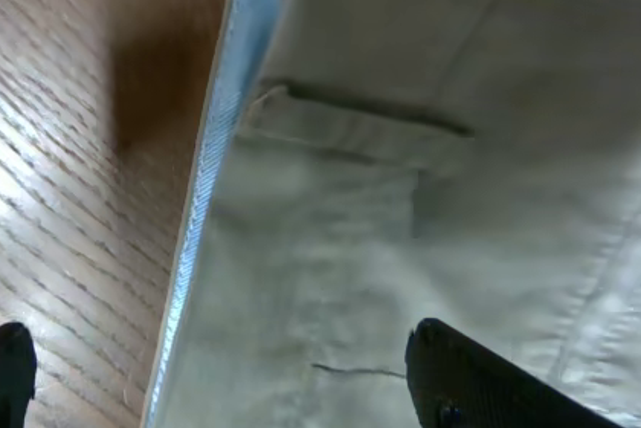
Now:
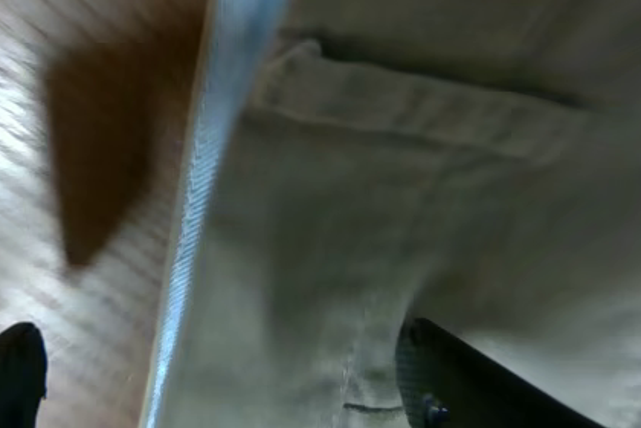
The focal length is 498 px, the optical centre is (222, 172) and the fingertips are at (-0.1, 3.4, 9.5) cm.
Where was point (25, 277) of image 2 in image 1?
[63, 263]
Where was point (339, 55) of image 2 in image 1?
[300, 95]
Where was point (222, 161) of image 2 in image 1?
[220, 170]
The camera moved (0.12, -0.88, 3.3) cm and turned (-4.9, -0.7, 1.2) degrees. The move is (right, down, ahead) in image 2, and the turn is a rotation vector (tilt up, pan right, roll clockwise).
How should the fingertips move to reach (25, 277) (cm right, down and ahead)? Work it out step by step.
Same point in image 1: (63, 263)
Lens distortion: small
Without the rotation = (63, 263) rotated by (4.9, 0.7, -1.2) degrees = (73, 222)
Parallax in y = 222 - 277 = -55 px
Pixels from centre = 222 - 172 = 50 px
Depth = (focal length · move down - pixels from centre · move ahead) / parallax = (498 · (-0.88) - 50 · 3.3) / (-55) = (-438.24 - 165) / (-55) = -603.24 / (-55) = 11.0 cm
Right of the camera = (x - centre x) · depth / focal length = (25 - 222) · 11.0 / 498 = -4.4 cm
Down from the camera = (y - centre y) · depth / focal length = (277 - 172) · 11.0 / 498 = 2.3 cm
From the fingertips = (right, down, depth) - fingertips = (-4.4, 2.3, 11.0) - (-0.1, 3.4, 9.5) = (-4.3, -1.1, 1.5) cm
Between the fingers? no
